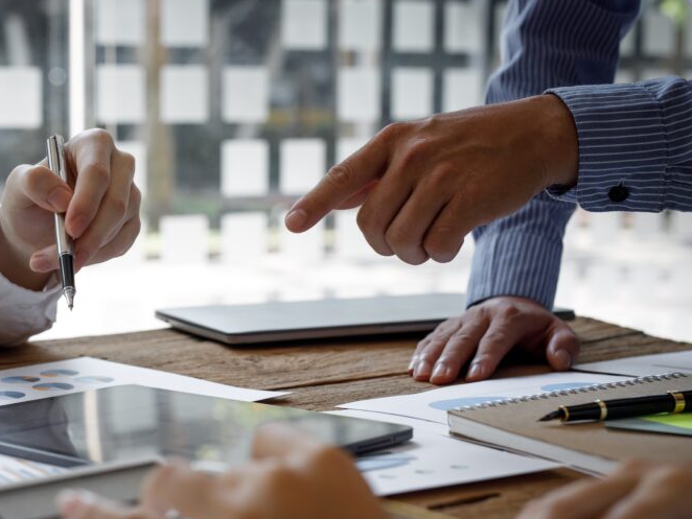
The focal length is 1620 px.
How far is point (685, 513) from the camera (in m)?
0.74
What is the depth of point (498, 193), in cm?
98.9
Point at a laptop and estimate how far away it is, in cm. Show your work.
Pixel: (321, 319)
Edges: (160, 319), (568, 309)
Apparent span = √((568 − 160)² + (319 − 309)²) = 408 px
True span ≈ 31.4 cm
Distance from the camera = focal length × true span / apparent span = 1620 × 31.4 / 408 = 124.7 cm
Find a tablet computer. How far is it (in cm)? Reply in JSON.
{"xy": [143, 428], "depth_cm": 91.8}
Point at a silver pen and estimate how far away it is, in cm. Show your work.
Pixel: (59, 219)
Edges: (54, 134), (69, 307)
Apparent span = √((69 − 54)² + (307 − 134)²) = 174 px
True span ≈ 11.8 cm
Distance from the camera = focal length × true span / apparent span = 1620 × 11.8 / 174 = 109.9 cm
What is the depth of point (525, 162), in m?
1.00
